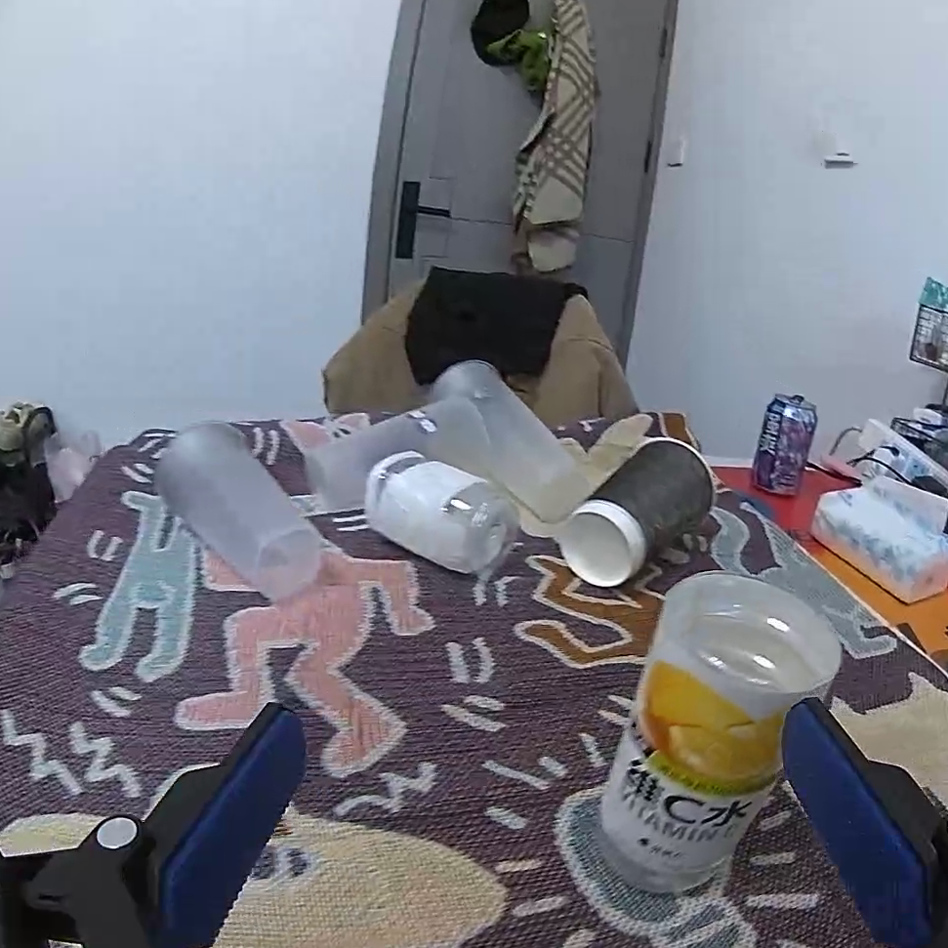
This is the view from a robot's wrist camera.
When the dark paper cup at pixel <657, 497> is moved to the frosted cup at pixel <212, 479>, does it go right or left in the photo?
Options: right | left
left
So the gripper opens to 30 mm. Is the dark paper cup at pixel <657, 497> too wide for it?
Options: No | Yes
Yes
